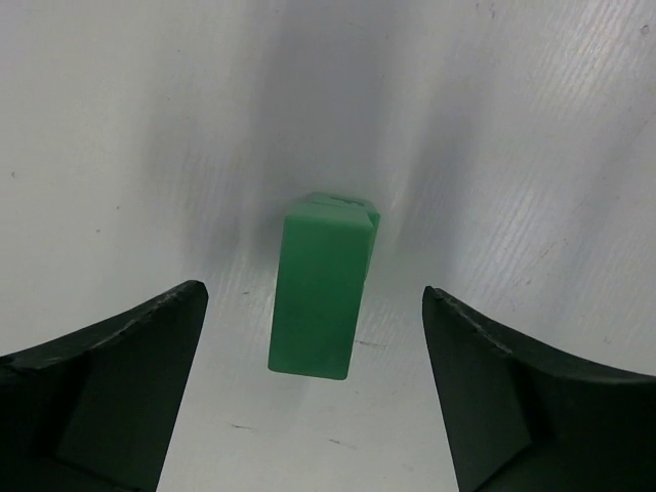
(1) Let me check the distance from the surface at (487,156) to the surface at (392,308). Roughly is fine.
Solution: 3 inches.
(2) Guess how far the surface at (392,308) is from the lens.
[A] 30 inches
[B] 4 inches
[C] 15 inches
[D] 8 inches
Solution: D
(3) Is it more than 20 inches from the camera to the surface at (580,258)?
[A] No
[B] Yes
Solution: A
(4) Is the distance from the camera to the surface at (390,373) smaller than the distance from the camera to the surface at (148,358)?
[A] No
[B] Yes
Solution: A
